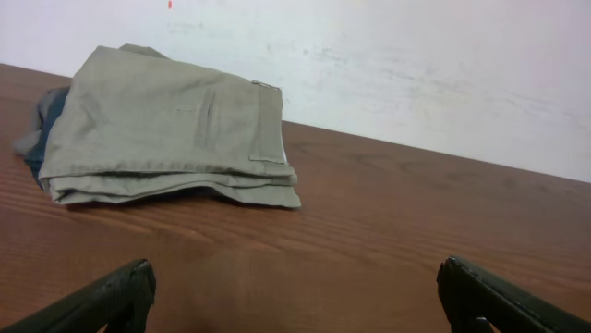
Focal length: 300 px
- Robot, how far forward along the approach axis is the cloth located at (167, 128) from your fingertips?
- 265 mm
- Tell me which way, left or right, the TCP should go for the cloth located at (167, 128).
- left
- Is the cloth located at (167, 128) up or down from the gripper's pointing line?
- down
